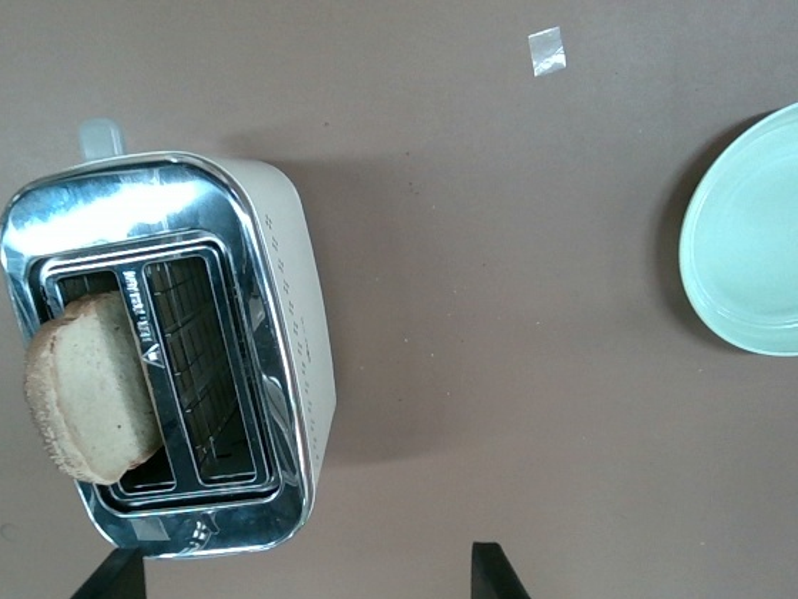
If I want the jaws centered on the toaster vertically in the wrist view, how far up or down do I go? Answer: Up 5.9cm.
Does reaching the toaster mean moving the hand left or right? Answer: Left.
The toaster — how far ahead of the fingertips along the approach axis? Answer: Approximately 17.6cm.
